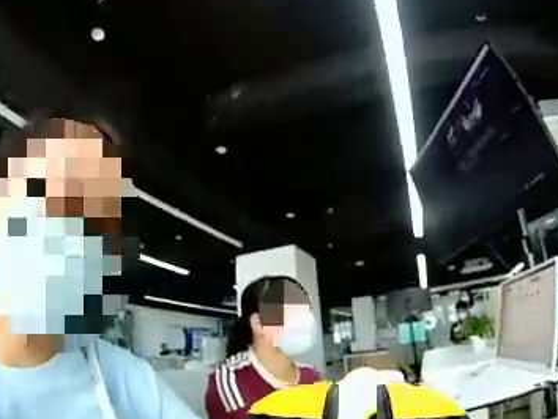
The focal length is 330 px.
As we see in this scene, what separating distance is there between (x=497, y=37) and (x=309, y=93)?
5.237 ft

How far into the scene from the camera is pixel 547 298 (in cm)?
48.9

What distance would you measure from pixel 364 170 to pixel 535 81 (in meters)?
2.088

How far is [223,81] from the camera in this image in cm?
259.5

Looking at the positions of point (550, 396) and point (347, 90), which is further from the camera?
point (347, 90)

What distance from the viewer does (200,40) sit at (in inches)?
87.44

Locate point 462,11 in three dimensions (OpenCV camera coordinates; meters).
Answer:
(1.246, -1.527, 1.892)

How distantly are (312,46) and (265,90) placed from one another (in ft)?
1.838

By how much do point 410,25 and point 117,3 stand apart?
84.37 inches

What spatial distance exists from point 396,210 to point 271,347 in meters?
4.065

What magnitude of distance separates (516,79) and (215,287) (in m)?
6.105

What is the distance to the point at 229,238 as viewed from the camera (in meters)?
5.129

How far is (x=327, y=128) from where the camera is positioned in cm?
306.2

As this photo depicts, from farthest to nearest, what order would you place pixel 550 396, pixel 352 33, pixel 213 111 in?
pixel 213 111 → pixel 352 33 → pixel 550 396

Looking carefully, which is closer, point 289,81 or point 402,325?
point 289,81

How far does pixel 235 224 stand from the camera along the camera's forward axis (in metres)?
4.805

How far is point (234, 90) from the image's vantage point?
2.695 metres

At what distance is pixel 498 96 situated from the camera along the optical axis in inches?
22.28

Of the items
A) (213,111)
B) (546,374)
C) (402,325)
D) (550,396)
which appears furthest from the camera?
(402,325)

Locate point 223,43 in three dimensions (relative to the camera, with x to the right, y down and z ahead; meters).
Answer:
(-0.473, -1.225, 2.259)

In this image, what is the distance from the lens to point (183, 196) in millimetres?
4090

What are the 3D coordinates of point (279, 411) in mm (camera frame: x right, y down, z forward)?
(-3, 56, 81)
